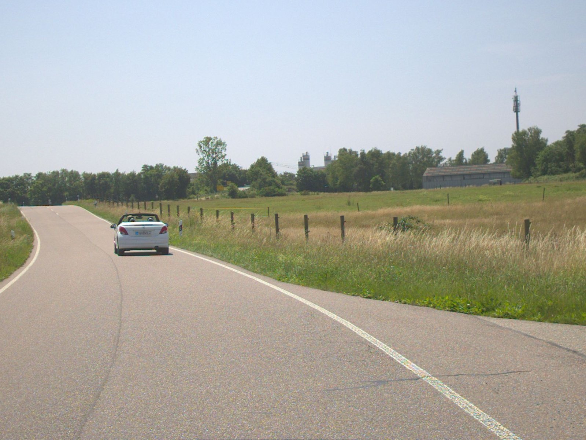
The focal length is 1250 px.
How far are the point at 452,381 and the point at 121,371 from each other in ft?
10.4

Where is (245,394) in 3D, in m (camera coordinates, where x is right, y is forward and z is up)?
(-0.39, 10.27, -1.42)

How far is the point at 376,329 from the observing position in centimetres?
1556

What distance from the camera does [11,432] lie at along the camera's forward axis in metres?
8.90

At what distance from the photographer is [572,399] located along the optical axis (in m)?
9.85

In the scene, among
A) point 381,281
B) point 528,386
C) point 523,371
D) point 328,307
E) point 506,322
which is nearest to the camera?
point 528,386

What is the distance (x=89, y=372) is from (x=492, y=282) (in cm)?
795

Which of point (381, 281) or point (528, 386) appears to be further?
point (381, 281)

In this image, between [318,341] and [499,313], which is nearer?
[318,341]

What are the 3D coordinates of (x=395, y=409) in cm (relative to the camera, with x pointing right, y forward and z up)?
(76, 935, -140)

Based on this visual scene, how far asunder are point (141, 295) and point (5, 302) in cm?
317

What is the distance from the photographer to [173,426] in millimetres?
8760

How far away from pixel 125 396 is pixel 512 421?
3.26 m

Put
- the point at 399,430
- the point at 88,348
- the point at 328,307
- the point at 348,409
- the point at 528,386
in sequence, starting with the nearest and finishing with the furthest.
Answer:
the point at 399,430 < the point at 348,409 < the point at 528,386 < the point at 88,348 < the point at 328,307

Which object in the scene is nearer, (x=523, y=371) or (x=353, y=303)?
(x=523, y=371)

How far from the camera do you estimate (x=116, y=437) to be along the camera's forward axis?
8.36 metres

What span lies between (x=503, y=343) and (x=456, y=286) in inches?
223

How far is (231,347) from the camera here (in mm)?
13745

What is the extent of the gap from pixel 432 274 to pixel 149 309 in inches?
200

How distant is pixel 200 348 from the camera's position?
13648 mm

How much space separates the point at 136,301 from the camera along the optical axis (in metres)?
21.1

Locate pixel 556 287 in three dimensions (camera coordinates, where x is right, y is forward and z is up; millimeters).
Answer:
(3620, 17338, -922)

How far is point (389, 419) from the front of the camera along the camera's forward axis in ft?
29.7
